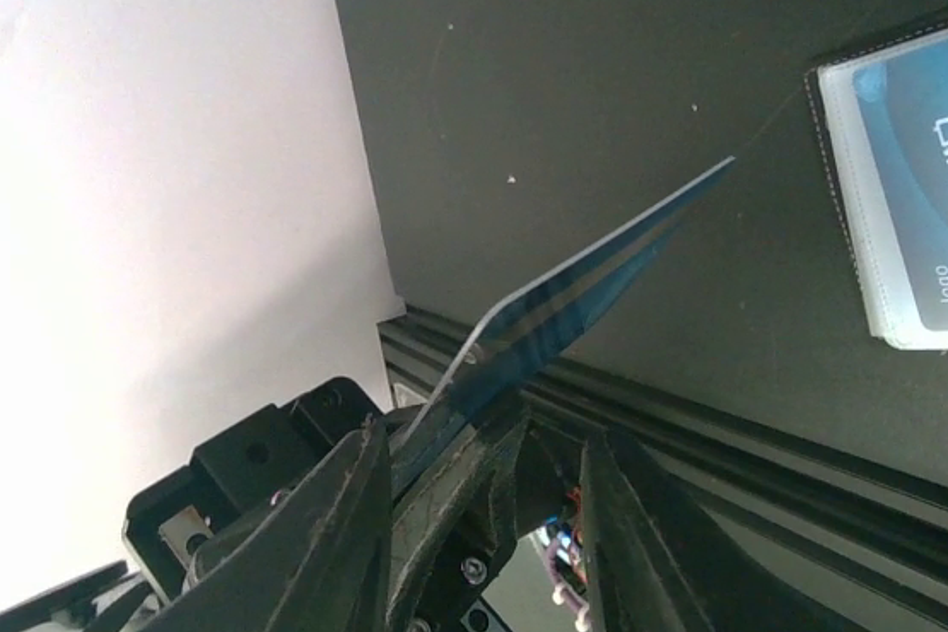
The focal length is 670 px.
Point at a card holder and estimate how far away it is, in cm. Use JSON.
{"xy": [837, 183], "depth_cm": 23.4}
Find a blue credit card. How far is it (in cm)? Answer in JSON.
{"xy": [945, 210], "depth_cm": 19.8}
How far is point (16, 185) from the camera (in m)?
0.559
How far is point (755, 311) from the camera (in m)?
0.284
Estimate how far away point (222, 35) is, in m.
0.632
